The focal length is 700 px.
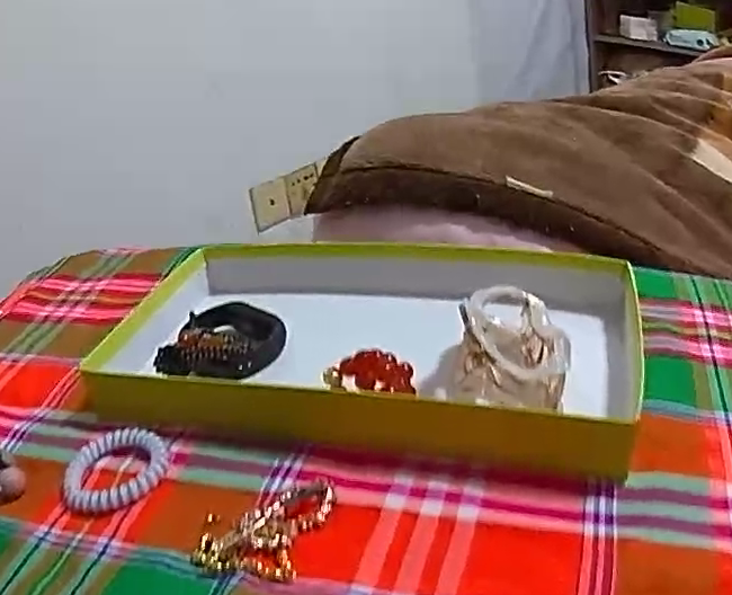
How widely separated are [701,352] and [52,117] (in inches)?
37.76

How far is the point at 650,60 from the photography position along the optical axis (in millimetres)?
2153

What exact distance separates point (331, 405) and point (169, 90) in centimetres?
98.0

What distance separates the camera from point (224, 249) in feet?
1.519

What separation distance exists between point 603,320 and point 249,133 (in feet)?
3.326

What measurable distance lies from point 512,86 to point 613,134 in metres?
1.345

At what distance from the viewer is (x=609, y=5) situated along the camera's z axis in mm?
2150

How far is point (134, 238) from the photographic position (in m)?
1.145

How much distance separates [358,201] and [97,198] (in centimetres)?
62.7

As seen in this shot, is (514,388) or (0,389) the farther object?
(0,389)

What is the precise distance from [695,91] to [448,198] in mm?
563

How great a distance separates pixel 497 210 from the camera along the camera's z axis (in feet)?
1.786

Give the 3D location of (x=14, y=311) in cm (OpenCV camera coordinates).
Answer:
(-26.9, 0.0, 49.1)

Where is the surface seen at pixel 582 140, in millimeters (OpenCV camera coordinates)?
(207, -159, 635)

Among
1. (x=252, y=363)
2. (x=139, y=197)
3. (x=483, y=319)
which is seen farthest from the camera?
(x=139, y=197)

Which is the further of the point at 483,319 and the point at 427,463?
the point at 483,319

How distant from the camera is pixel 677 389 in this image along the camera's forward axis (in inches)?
12.95

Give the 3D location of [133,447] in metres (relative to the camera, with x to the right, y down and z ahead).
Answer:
(-0.117, 0.074, 0.330)

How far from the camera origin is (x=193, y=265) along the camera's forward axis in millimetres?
456

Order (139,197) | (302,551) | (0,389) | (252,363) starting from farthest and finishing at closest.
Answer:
(139,197) → (0,389) → (252,363) → (302,551)

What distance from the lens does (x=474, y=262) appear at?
0.416 metres

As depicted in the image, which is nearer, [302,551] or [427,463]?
[302,551]

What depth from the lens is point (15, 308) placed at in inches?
19.68
